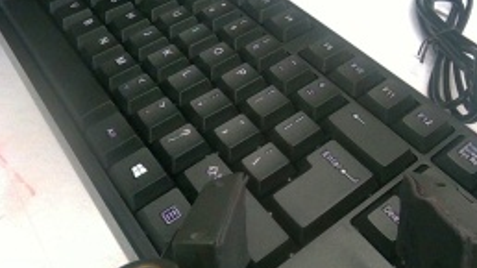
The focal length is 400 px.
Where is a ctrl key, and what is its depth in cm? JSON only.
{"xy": [161, 215], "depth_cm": 13.7}
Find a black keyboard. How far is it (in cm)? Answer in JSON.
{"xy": [200, 85], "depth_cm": 17.1}
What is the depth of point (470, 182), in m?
0.142
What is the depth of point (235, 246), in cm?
8.6
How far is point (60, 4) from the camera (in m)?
0.210
